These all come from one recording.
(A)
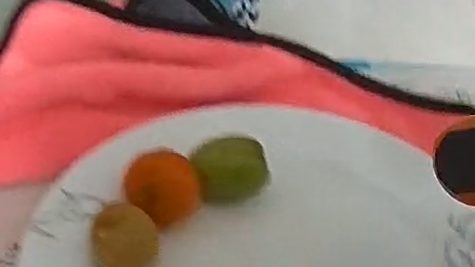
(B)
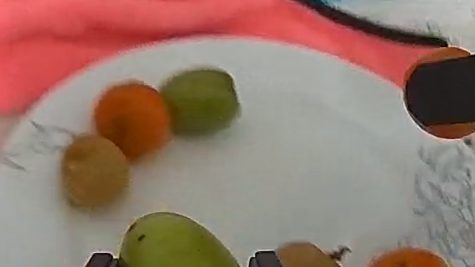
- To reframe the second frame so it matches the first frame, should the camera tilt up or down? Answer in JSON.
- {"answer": "up"}
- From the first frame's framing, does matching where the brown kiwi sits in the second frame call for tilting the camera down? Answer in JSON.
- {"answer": "yes"}
